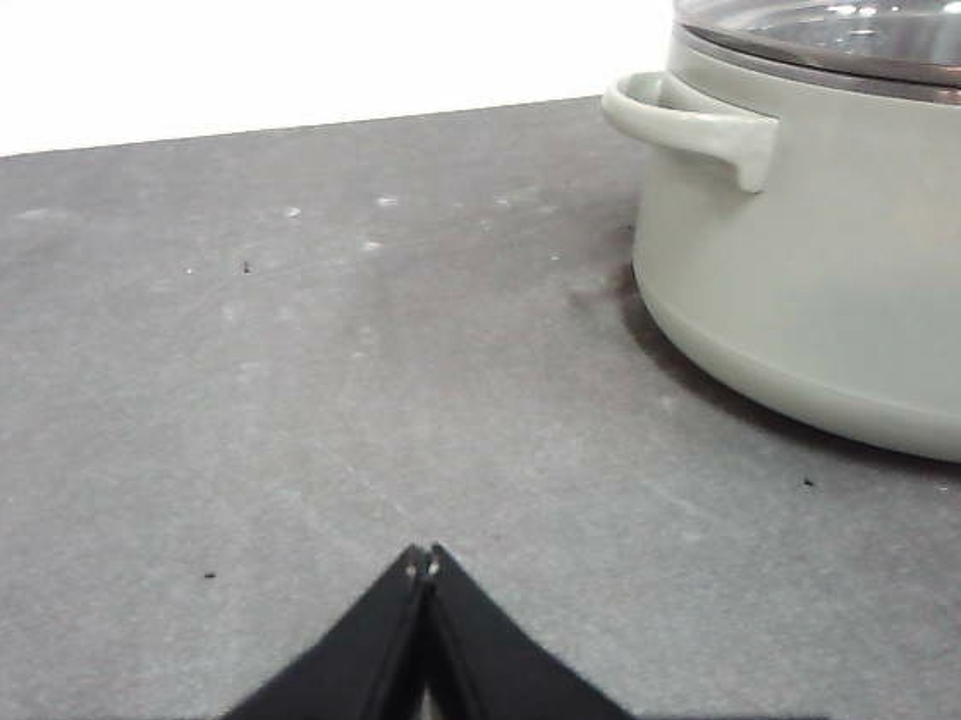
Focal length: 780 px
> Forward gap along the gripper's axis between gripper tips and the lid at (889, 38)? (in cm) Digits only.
28.5
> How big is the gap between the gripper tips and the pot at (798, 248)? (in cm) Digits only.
19.8
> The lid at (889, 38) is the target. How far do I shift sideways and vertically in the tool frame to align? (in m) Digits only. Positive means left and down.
[-0.216, -0.108]
